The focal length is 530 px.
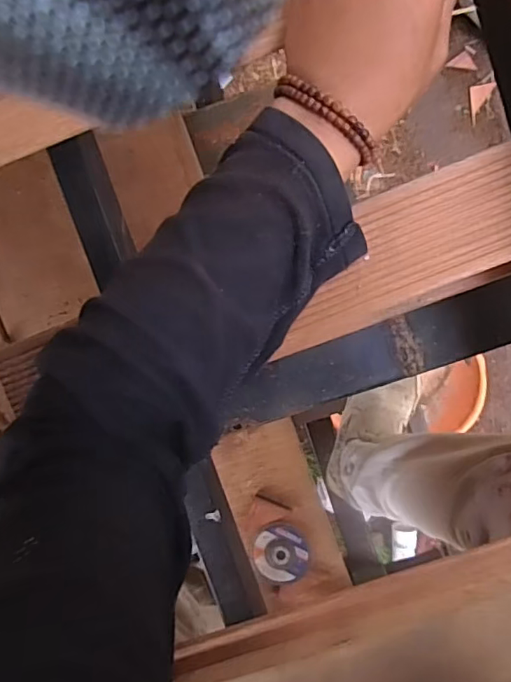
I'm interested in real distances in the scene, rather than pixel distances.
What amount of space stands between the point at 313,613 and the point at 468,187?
28.2 cm

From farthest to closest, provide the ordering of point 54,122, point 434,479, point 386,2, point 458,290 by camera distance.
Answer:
1. point 434,479
2. point 458,290
3. point 54,122
4. point 386,2

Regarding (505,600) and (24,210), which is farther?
(24,210)

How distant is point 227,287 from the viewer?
10.67 inches

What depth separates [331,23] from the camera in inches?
10.09

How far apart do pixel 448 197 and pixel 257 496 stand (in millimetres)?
623

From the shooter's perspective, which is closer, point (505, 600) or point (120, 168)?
point (505, 600)

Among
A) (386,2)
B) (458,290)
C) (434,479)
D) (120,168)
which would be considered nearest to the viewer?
(386,2)

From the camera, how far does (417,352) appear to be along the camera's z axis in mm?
425

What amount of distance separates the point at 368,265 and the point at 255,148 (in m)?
0.106

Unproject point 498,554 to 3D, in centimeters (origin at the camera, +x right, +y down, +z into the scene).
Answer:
(14.9, 13.1, 32.3)

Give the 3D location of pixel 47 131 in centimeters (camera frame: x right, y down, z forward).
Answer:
(-12.4, -12.5, 31.4)

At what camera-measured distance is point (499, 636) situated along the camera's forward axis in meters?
0.321

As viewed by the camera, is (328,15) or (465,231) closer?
(328,15)

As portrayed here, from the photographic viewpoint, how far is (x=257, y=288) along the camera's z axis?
27.9 centimetres

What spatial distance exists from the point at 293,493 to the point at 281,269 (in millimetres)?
626

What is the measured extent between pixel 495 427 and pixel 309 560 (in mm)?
893

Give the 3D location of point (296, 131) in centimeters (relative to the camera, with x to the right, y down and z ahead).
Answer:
(2.1, -10.9, 27.3)

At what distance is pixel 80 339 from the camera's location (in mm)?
268

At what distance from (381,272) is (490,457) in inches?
10.08

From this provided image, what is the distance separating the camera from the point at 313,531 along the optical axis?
2.773ft

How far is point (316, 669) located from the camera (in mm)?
327

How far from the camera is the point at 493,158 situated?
1.045ft
